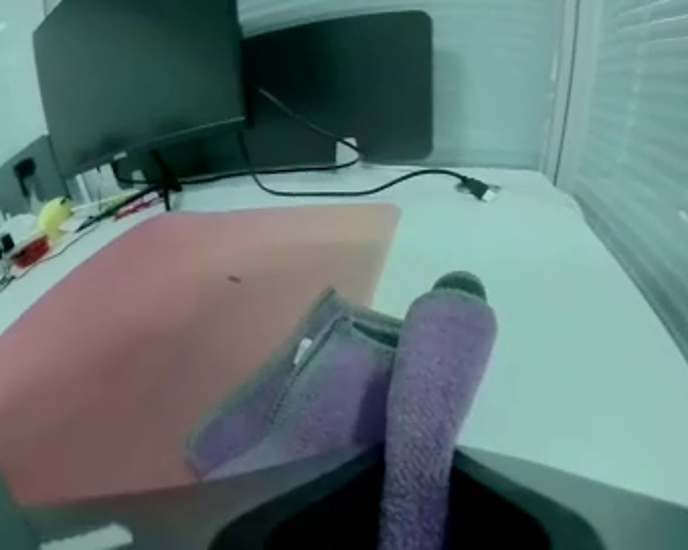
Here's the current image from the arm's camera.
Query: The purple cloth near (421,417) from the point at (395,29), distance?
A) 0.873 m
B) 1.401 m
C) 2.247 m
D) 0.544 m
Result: D) 0.544 m
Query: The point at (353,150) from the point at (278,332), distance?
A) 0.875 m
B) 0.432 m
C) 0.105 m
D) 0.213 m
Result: B) 0.432 m
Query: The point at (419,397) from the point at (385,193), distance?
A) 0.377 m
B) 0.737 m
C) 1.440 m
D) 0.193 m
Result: A) 0.377 m
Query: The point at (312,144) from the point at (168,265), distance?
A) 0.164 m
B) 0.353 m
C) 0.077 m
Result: B) 0.353 m
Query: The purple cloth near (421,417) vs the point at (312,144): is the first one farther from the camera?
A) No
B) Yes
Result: A) No
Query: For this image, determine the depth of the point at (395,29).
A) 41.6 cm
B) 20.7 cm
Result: A) 41.6 cm
